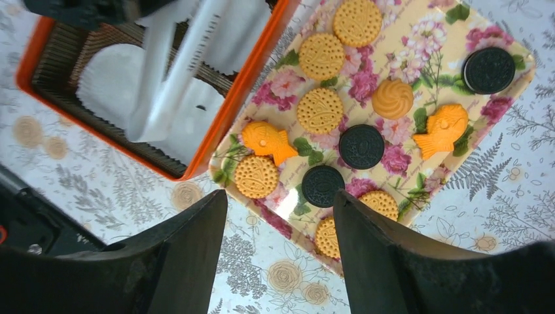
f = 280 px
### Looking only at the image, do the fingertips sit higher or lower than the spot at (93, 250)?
Higher

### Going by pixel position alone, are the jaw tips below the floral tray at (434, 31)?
Yes

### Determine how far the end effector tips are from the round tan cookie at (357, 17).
224 mm

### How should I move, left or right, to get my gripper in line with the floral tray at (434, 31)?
Right

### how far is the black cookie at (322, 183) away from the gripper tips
157 mm

